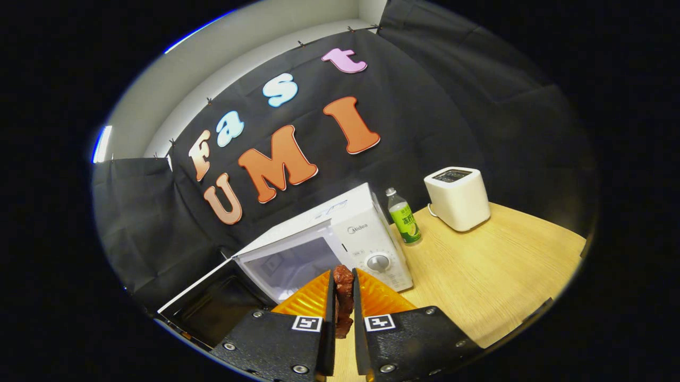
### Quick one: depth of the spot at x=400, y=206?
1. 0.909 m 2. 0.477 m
2

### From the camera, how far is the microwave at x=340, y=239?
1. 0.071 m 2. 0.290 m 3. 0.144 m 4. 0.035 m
2

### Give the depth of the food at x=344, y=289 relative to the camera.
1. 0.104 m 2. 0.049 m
1

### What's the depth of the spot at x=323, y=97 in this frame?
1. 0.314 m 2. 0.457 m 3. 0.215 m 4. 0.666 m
4

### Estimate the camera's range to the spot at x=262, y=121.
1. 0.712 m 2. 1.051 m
1

